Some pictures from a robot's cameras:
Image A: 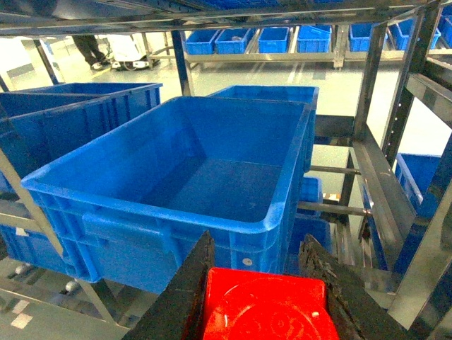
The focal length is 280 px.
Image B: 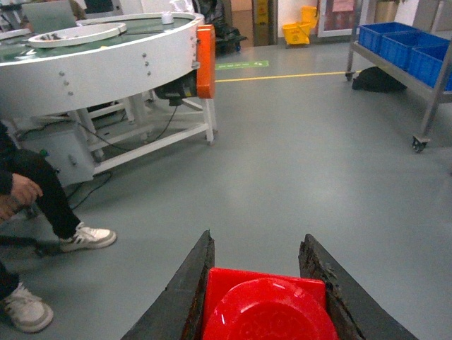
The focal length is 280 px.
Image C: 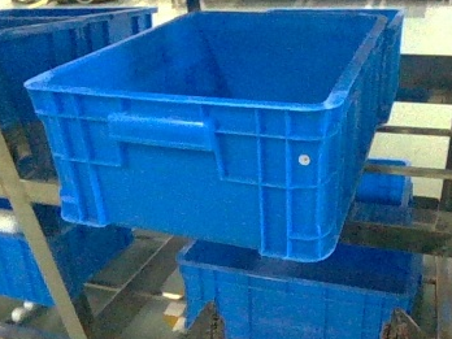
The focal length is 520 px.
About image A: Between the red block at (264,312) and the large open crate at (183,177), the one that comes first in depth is the red block.
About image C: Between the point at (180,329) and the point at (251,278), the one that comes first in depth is the point at (251,278).
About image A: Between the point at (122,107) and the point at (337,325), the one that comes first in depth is the point at (337,325).
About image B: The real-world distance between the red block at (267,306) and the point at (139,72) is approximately 151.6cm.
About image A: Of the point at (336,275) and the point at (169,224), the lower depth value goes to the point at (336,275).
